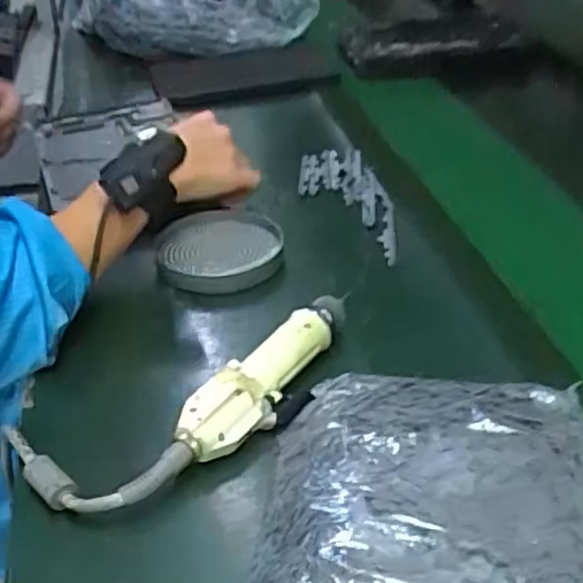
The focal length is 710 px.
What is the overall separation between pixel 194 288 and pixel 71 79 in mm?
712

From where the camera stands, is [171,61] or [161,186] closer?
[161,186]

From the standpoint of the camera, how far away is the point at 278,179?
0.79 meters

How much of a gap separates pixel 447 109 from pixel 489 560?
733 millimetres

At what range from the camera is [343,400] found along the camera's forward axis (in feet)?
1.55

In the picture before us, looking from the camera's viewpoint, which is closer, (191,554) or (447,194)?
(191,554)

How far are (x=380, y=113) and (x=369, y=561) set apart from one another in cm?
75.6

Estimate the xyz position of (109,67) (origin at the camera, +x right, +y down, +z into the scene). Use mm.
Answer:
(-299, -359, 1208)

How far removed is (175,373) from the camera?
64.5 cm

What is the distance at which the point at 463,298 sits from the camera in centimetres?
56.6

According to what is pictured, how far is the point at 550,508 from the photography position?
0.38 m

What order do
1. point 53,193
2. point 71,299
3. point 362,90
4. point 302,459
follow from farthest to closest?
point 362,90, point 53,193, point 71,299, point 302,459

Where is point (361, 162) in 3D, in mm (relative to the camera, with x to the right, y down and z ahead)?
(72, -133, 809)

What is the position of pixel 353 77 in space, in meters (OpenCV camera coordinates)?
(0.079, -0.283, 1.043)

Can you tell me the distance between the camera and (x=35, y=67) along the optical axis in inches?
45.91

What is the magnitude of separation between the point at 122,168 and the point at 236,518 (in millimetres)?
301

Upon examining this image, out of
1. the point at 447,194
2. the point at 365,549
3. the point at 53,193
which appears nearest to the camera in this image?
the point at 365,549

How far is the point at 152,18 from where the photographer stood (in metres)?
1.10

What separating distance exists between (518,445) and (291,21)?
0.93 m

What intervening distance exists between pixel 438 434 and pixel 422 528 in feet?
0.25

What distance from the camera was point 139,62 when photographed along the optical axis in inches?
47.52

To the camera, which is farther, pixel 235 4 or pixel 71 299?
pixel 235 4

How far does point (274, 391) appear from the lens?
1.546 ft
